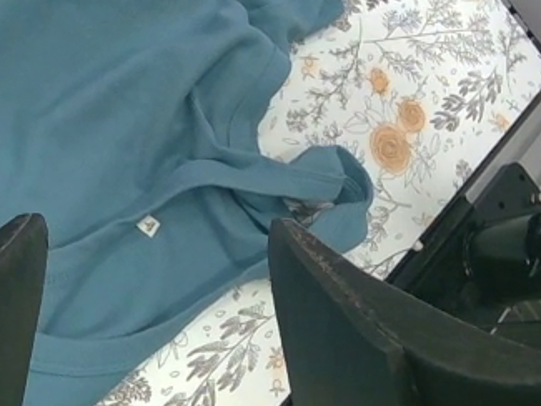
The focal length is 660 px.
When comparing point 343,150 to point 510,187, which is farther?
point 510,187

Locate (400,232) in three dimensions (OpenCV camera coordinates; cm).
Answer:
(9.4, 2.1, 51.1)

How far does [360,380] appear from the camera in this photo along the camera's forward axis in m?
0.086

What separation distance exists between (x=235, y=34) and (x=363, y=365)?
0.331 meters

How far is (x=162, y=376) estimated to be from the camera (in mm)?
385

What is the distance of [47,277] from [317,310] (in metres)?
0.264

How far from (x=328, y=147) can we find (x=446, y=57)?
0.193 m

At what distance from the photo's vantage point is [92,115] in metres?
0.369

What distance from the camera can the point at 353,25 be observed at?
1.754 feet

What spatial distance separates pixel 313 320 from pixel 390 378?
35 mm

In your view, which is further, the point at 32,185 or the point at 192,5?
the point at 192,5

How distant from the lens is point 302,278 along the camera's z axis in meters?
0.119

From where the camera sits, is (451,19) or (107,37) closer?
(107,37)

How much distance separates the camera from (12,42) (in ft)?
1.138

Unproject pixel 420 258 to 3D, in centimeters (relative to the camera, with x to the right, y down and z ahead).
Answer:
(11.0, 4.1, 51.7)

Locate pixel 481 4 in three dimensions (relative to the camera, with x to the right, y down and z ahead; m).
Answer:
(0.194, -0.186, 0.631)

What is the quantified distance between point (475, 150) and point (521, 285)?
0.130 m

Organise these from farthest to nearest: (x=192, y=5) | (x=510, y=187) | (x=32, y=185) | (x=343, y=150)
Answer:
(x=510, y=187) → (x=343, y=150) → (x=192, y=5) → (x=32, y=185)

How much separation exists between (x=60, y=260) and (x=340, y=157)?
0.205m

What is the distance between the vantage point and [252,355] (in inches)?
16.55

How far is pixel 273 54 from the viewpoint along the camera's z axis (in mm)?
417

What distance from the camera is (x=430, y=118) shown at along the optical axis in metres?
0.557

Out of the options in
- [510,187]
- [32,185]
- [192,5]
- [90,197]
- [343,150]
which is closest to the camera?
[32,185]
